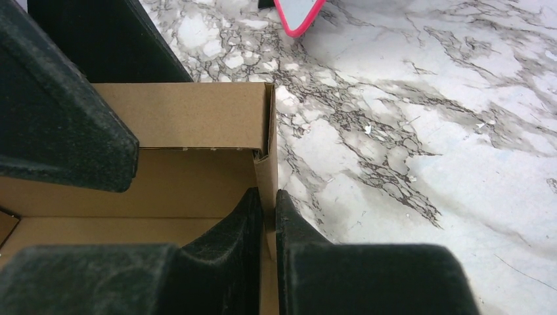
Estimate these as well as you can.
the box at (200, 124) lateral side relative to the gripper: left
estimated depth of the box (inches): 3.5
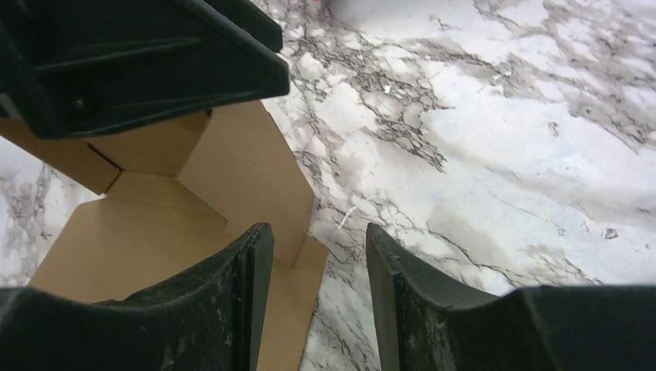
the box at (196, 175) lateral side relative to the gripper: left
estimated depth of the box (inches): 5.3
